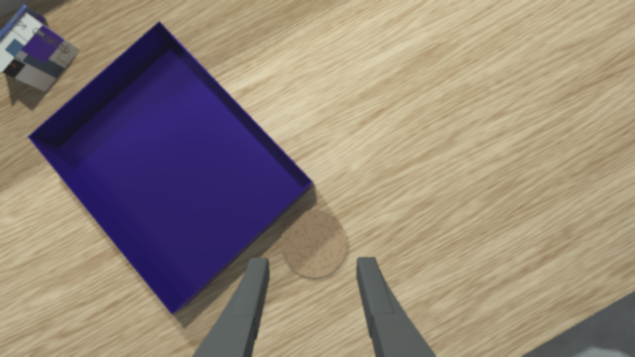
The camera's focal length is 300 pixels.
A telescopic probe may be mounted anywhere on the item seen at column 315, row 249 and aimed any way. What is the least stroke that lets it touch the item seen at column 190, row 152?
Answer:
approx. 1.3 cm
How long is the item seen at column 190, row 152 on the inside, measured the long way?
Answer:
approx. 33.4 cm
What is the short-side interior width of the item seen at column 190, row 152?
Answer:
approx. 25.3 cm
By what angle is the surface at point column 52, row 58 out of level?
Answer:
approx. 90°
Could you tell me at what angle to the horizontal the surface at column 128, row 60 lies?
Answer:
approx. 90°
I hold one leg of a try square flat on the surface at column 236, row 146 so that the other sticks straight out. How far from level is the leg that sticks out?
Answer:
approx. 90°
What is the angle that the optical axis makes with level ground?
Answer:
approx. 82°
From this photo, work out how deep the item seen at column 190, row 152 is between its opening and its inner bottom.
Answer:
approx. 4.2 cm
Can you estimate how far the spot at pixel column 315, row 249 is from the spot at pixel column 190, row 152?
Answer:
approx. 24.3 cm
